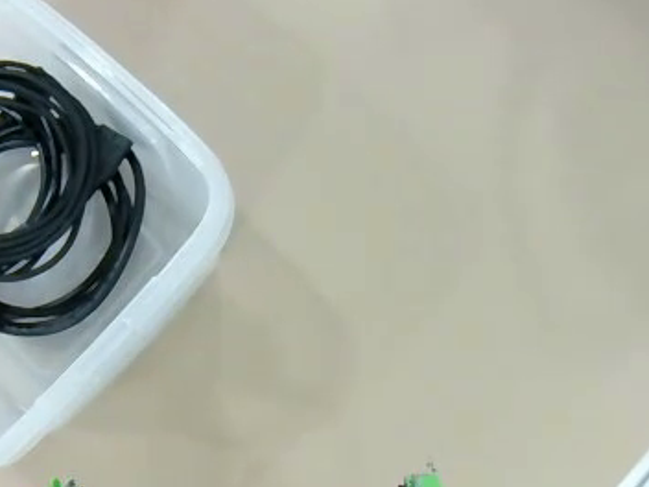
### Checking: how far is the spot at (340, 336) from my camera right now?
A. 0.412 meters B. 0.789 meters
A. 0.412 meters

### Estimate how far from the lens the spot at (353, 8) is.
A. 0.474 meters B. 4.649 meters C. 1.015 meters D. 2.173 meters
A. 0.474 meters

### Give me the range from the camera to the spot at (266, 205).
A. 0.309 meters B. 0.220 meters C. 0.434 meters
C. 0.434 meters

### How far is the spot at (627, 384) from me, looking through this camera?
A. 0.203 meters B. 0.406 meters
B. 0.406 meters

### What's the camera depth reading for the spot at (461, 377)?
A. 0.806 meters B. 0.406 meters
B. 0.406 meters

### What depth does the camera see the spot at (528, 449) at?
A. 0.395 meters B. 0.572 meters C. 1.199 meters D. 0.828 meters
A. 0.395 meters

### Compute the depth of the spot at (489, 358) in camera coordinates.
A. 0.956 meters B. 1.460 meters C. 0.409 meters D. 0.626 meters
C. 0.409 meters

